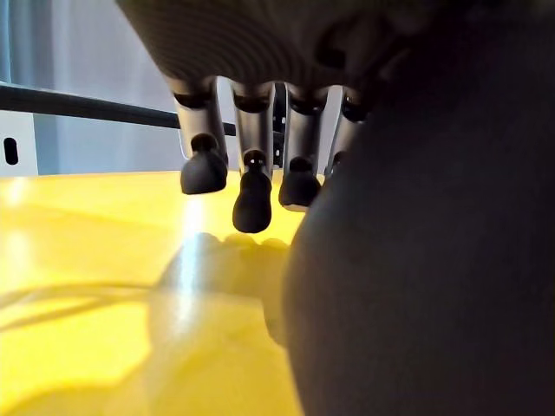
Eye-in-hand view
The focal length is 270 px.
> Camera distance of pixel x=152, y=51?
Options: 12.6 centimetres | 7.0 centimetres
7.0 centimetres
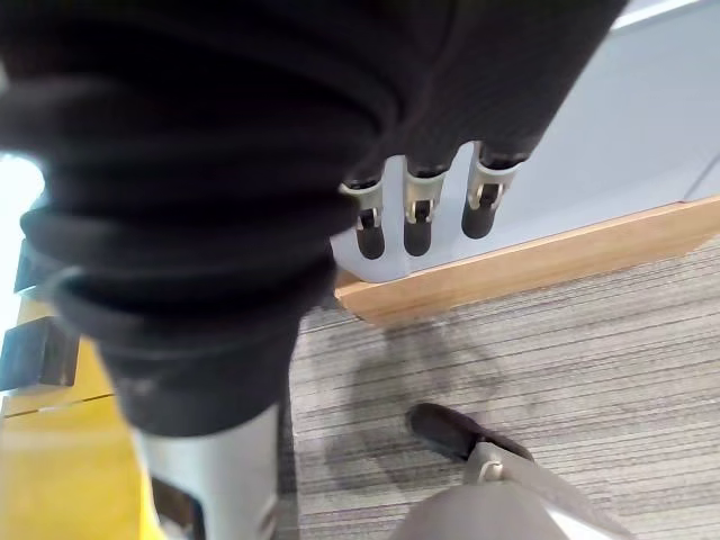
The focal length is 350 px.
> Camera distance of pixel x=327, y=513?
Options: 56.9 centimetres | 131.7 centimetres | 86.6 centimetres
56.9 centimetres
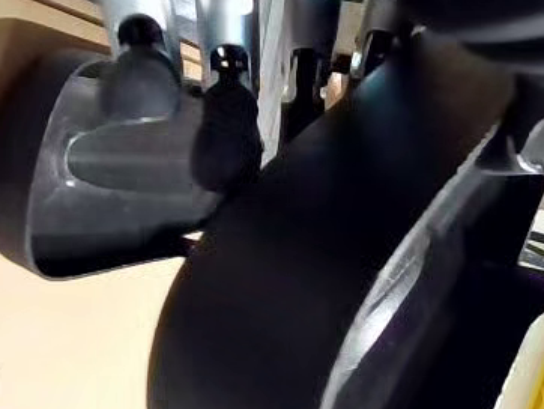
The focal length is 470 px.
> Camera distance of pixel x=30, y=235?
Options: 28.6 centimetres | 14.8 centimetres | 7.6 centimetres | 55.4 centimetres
28.6 centimetres
